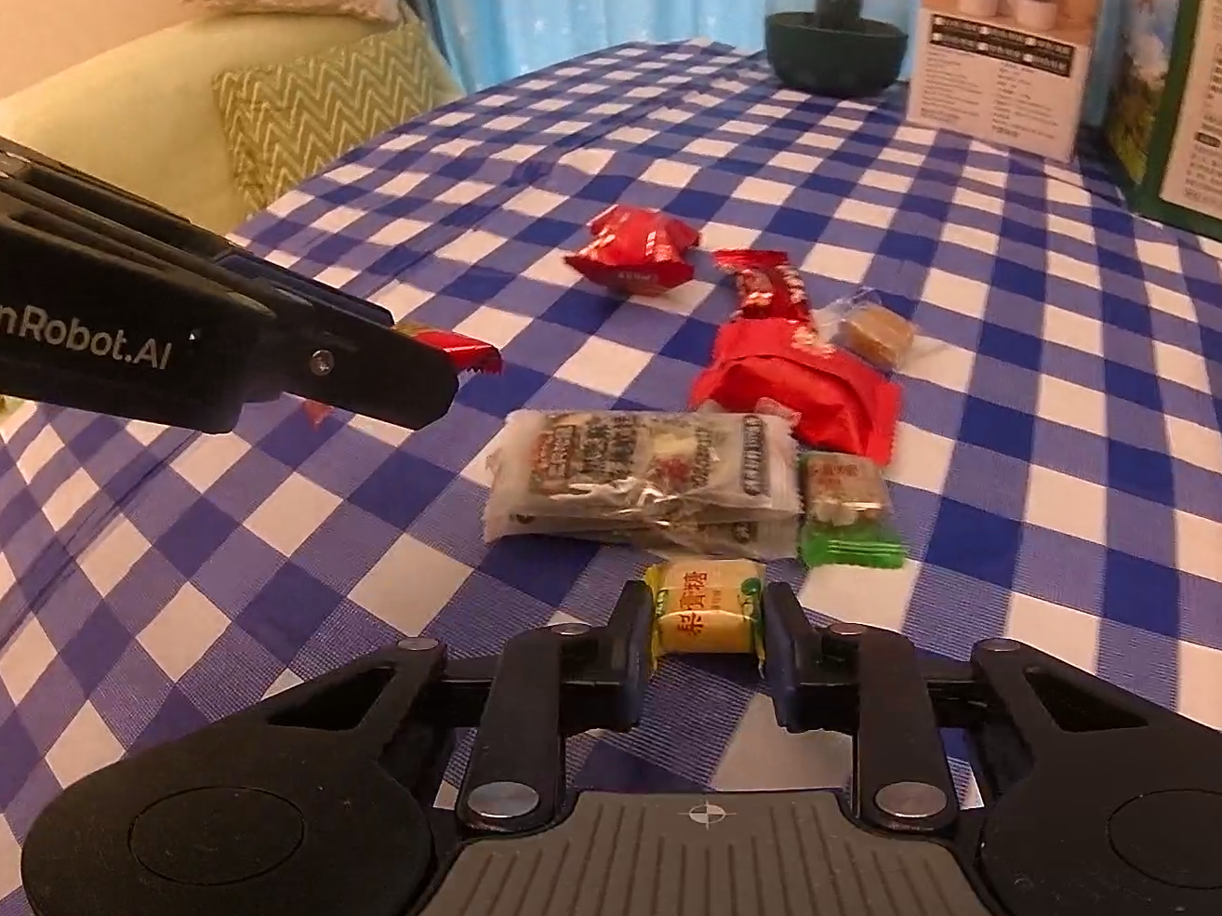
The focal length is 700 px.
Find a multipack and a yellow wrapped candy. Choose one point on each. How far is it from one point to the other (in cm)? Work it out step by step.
Multipack: at (641, 487), depth: about 17.6 cm
Yellow wrapped candy: at (709, 605), depth: about 14.1 cm
Gap in the image plane: about 2.7 cm
Depth gap = 17.6 - 14.1 = 3.5 cm
Straight-line distance = sqrt(gap in the image plane^2 + depth gap^2) = sqrt(2.7^2 + 3.5^2) = 4.4 cm
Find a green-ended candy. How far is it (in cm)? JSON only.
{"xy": [848, 506], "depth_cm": 18.0}
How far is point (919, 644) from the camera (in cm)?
16.4
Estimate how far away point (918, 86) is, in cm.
46.1
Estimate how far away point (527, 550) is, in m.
0.186
